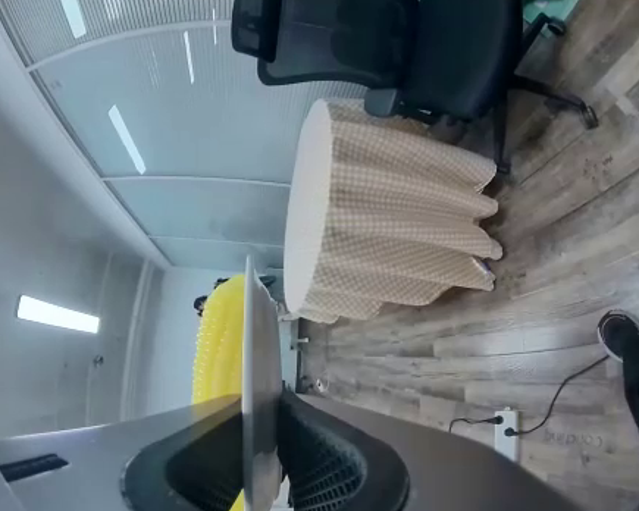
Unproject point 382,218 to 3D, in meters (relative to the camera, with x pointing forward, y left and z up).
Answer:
(0.656, -0.184, 0.109)

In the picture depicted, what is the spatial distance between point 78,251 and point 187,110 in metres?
2.763

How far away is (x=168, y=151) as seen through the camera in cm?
129.7

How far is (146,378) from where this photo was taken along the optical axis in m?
2.548

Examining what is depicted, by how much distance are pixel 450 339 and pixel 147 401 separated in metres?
4.126

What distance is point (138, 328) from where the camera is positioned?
248.9cm

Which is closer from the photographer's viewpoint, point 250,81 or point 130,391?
point 250,81

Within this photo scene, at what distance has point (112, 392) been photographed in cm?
196.2

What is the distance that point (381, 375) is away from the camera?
4.649ft

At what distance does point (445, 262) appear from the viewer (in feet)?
2.438

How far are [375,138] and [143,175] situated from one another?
1.797 m

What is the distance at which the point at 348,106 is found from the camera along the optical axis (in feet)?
2.425

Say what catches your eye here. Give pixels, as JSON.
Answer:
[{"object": "plate", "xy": [250, 382]}, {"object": "corn", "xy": [219, 344]}]

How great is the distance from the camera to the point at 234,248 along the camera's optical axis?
107.38 inches

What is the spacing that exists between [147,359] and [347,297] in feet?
12.274

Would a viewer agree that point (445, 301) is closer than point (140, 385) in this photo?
Yes

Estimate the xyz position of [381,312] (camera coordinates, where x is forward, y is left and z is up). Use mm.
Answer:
(1598, -458, -401)

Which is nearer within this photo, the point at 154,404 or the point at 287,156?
the point at 287,156
